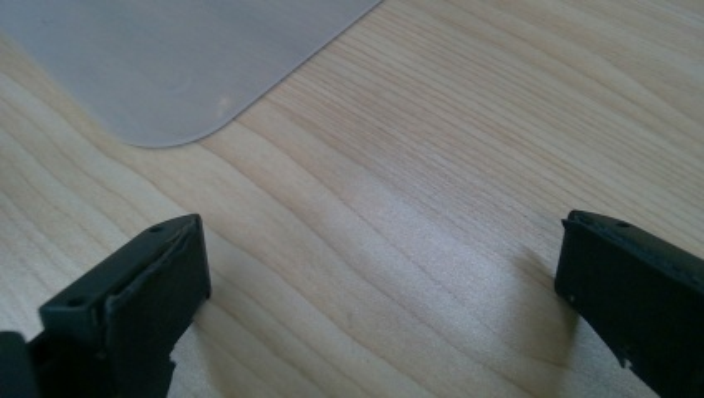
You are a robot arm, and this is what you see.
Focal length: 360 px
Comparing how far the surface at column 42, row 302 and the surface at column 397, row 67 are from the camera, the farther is the surface at column 397, row 67.
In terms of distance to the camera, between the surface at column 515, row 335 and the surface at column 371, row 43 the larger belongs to the surface at column 371, row 43.
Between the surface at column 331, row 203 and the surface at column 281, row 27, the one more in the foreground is the surface at column 331, row 203.
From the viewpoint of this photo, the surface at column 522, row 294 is 9 centimeters away.
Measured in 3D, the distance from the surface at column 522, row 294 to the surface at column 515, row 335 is 1 centimeter.
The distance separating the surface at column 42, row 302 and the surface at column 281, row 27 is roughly 12 centimeters.
